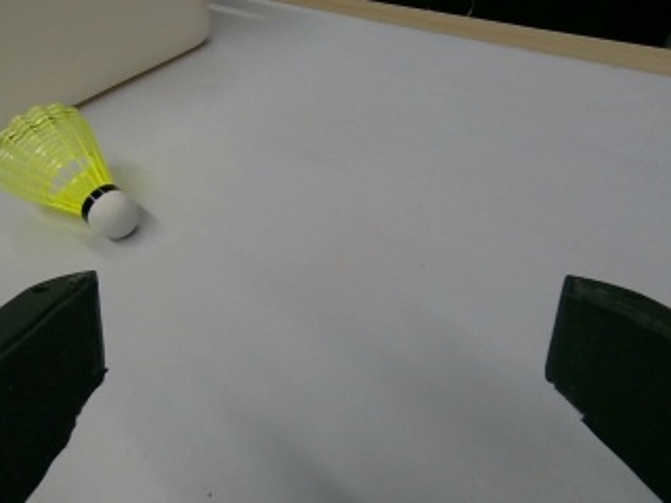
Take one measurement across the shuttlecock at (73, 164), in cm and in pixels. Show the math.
Actual size ≈ 5.2 cm
Edge pixels: (54, 208), (91, 128)
Apparent size = sqrt((91 - 54)^2 + (208 - 128)^2) = 88 px
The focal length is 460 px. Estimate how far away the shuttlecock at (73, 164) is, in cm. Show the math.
Distance = focal length * actual size / apparent size = 460 * 5.2 / 88 = 27.2 cm
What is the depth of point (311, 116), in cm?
32.2
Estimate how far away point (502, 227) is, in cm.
22.1
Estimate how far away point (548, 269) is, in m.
0.200
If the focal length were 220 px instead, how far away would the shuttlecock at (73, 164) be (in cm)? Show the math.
Distance = focal length * actual size / apparent size = 220 * 5.2 / 88 = 13.0 cm
